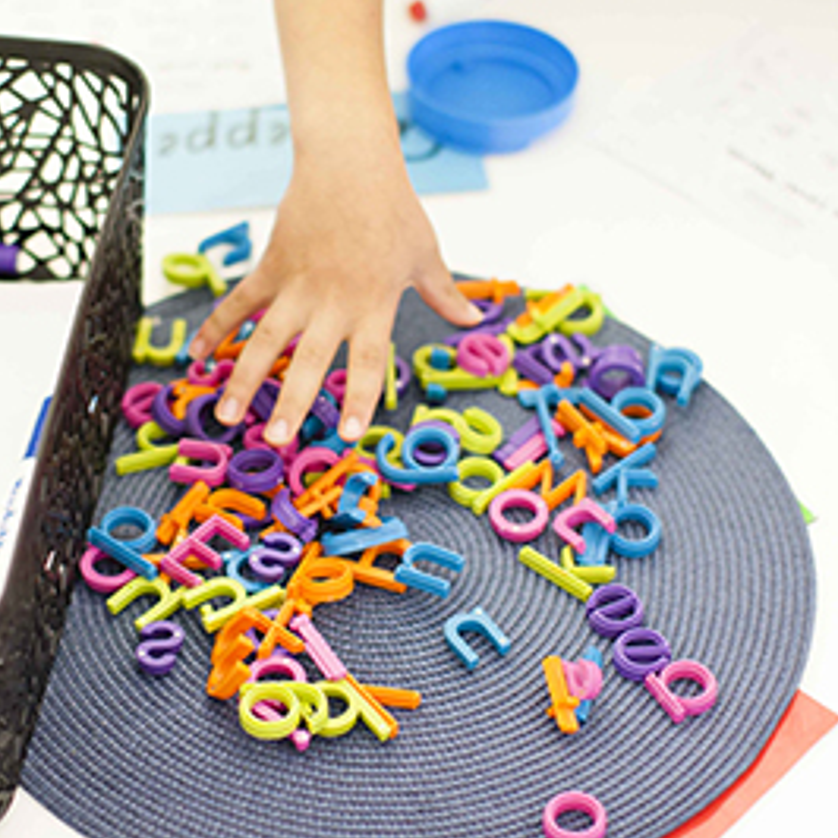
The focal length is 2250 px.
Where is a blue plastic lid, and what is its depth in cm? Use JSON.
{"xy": [489, 86], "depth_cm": 119.4}
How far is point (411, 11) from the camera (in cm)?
122.1
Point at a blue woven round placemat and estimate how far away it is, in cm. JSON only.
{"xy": [464, 723], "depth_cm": 89.8}
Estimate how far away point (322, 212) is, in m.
1.038
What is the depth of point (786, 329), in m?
1.071
